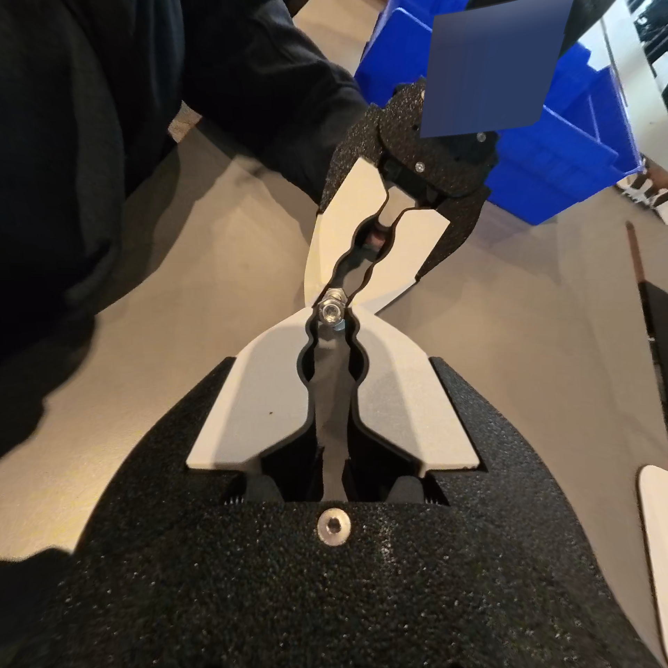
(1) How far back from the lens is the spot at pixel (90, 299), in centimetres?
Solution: About 17.8 centimetres
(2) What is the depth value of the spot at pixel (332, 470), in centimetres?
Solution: About 19.1 centimetres
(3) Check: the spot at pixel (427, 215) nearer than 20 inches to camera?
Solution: Yes
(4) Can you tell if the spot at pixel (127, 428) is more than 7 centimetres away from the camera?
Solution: Yes
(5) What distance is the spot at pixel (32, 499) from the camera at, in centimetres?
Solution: About 14.1 centimetres
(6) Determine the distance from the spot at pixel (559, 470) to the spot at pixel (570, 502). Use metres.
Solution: About 0.026 metres
